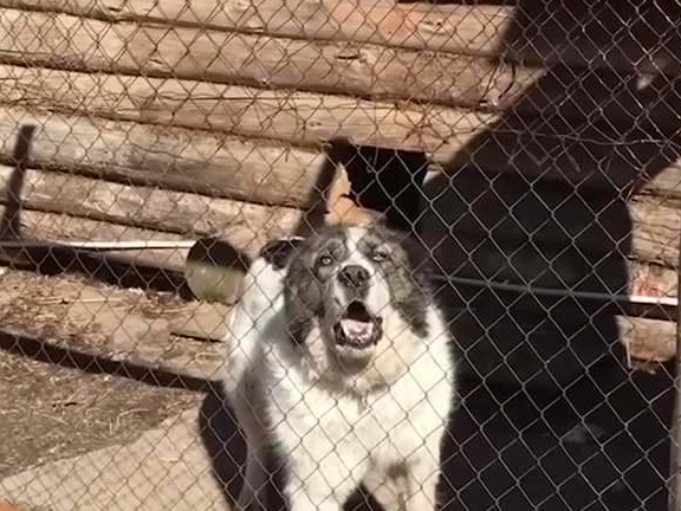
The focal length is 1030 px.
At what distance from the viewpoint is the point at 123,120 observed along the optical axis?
6.22 meters

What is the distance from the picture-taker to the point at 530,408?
17.6 feet

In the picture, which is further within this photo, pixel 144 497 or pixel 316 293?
pixel 144 497

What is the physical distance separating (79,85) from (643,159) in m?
3.44

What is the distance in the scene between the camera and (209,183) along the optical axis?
6.02 meters

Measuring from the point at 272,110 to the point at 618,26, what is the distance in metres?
1.93

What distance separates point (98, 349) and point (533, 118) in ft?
9.39

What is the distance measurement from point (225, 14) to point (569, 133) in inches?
77.3

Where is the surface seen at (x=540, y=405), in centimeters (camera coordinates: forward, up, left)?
(534, -78, -105)

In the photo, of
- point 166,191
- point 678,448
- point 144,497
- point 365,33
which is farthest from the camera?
point 166,191

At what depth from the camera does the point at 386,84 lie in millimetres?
5248

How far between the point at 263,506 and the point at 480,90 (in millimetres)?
2233

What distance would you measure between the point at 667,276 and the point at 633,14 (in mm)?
1258

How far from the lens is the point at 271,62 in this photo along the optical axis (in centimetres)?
557

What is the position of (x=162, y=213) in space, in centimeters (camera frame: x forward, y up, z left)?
(624, 25, 107)

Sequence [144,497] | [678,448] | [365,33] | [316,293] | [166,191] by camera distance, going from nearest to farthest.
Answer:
[678,448] < [316,293] < [144,497] < [365,33] < [166,191]

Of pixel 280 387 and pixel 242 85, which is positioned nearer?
pixel 280 387

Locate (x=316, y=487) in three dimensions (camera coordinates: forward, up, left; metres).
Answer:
(3.68, -0.83, 0.09)

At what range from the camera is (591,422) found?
16.8ft

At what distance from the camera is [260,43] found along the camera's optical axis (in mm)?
5557

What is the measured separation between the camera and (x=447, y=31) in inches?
198

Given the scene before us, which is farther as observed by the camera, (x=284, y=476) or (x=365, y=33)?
(x=365, y=33)

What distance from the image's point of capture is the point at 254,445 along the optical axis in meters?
4.40
